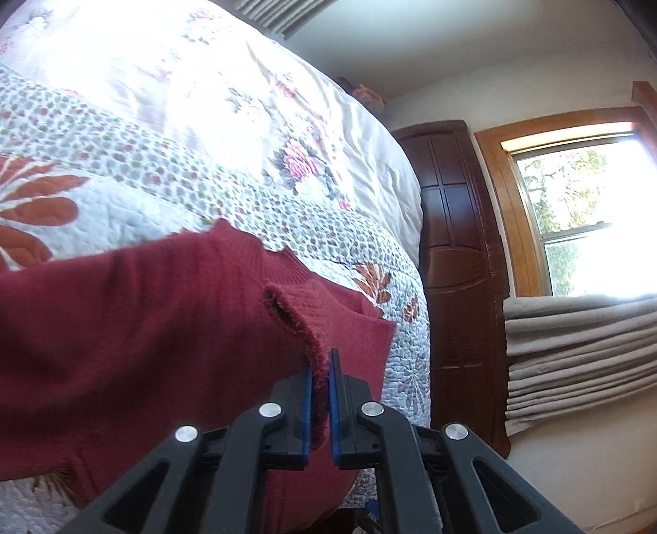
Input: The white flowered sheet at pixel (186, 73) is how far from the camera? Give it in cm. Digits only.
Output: 47.9
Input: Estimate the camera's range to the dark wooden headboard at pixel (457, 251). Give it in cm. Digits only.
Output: 116.8
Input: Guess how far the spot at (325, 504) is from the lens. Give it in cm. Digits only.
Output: 30.7
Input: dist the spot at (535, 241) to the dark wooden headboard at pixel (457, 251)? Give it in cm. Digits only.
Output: 43.6
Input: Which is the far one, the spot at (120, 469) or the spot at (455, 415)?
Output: spot at (455, 415)
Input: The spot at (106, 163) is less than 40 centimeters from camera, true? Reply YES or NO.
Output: YES.
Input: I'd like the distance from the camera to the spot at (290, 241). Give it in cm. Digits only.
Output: 46.1
